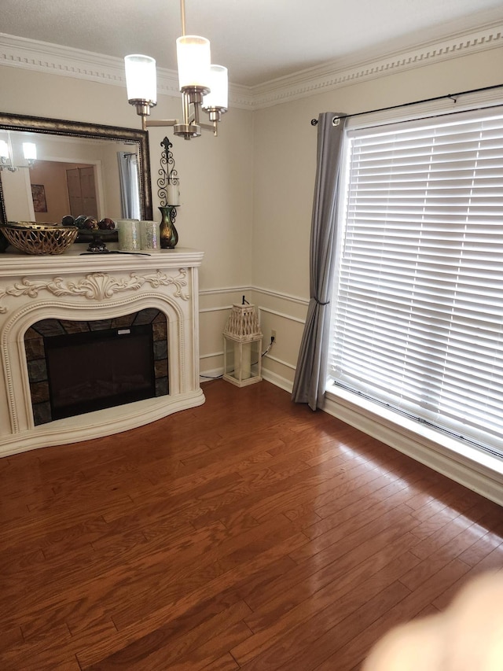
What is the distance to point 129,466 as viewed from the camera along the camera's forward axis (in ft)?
9.30

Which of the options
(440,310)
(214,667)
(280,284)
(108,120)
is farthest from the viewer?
(280,284)

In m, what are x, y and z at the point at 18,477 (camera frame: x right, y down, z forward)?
(-1.44, 0.88, 2.68)

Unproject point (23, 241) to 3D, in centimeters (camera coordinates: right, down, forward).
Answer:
(-145, -60, 278)

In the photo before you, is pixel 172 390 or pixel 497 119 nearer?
pixel 497 119

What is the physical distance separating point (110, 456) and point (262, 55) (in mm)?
2895

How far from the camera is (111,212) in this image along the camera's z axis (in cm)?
335

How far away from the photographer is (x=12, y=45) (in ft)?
9.06

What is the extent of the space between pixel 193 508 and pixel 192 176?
2.68m

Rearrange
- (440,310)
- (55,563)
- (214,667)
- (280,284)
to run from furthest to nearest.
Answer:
(280,284)
(440,310)
(55,563)
(214,667)

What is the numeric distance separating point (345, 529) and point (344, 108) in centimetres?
277

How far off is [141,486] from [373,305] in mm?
1994

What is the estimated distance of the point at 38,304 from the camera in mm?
2895

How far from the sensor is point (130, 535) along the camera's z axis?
2244 mm

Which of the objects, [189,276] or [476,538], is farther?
[189,276]

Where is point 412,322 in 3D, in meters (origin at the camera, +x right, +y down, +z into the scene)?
(1.07, -0.09, 2.91)

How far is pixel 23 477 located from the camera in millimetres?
2691

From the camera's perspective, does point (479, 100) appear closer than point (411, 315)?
Yes

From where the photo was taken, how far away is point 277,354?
4180 millimetres

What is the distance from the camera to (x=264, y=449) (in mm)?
3059

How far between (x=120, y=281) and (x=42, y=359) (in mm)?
767

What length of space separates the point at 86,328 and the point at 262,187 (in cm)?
205

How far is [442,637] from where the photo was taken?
5.73 feet
